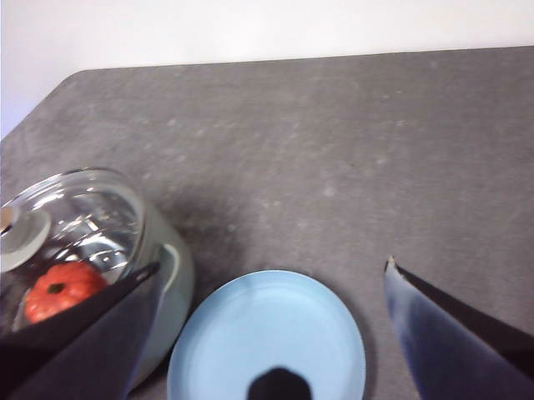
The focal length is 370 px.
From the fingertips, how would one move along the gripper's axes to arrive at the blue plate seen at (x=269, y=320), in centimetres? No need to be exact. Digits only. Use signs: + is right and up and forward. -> (0, -21, 23)
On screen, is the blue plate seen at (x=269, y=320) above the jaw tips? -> no
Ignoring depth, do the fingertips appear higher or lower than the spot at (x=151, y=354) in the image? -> higher
